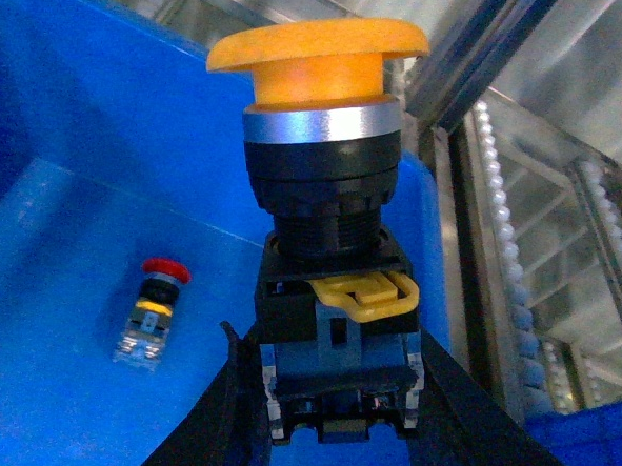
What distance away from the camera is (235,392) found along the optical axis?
7.2cm

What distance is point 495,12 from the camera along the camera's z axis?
2.169 feet

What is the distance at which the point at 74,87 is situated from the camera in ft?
1.01

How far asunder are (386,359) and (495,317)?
1.652 feet

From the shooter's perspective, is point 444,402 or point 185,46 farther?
point 185,46

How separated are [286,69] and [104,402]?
29.8cm

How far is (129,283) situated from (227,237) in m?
0.10

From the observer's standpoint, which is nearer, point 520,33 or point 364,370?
point 364,370

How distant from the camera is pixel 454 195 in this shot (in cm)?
71.7

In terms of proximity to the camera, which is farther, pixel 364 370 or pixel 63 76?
pixel 63 76

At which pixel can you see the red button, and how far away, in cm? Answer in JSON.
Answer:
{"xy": [152, 313], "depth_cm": 31.3}

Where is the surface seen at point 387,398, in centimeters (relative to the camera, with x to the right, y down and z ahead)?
(1.5, 3.2, 8.2)

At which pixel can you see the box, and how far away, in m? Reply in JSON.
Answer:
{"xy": [63, 118], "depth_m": 0.330}

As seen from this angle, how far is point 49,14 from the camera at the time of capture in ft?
0.88

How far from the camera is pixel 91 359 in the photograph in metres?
0.30

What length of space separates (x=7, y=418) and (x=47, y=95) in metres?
0.23

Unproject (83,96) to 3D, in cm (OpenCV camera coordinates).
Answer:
(-17.1, -10.3, 31.2)

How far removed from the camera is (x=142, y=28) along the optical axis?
0.27 metres

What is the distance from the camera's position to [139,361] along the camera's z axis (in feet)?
1.00
